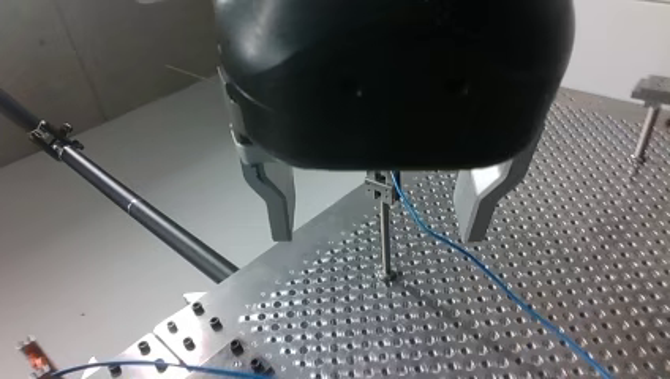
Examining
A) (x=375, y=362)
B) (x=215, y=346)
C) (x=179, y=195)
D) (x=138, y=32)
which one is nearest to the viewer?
(x=375, y=362)

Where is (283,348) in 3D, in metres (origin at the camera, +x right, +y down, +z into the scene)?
(-0.051, 0.136, 0.440)

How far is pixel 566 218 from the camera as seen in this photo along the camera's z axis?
54.3 cm

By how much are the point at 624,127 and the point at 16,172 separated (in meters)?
2.36

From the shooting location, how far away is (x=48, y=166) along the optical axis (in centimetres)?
217.2

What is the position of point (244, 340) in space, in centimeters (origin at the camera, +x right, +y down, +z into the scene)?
(-8.8, 13.1, 44.9)

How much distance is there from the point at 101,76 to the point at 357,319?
232.9 centimetres

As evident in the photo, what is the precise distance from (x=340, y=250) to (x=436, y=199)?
5.65 inches

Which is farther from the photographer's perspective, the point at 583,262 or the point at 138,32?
the point at 138,32

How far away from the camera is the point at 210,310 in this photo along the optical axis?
19.03 inches

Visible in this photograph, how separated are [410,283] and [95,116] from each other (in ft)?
7.72

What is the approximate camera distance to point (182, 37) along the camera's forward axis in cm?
253.6

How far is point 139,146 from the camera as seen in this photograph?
2201mm

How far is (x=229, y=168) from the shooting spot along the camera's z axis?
78.05 inches

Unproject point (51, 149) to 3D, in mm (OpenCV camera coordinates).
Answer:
(-496, -88, 833)

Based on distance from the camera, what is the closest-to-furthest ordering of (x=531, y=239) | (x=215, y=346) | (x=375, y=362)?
1. (x=375, y=362)
2. (x=215, y=346)
3. (x=531, y=239)

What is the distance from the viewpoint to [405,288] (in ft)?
1.58

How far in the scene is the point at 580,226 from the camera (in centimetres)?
53.0

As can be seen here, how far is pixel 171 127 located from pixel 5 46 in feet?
2.40

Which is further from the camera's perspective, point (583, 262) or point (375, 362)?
point (583, 262)

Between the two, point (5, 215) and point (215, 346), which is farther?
point (5, 215)

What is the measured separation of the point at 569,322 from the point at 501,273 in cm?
7.7

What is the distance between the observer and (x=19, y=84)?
211.2cm
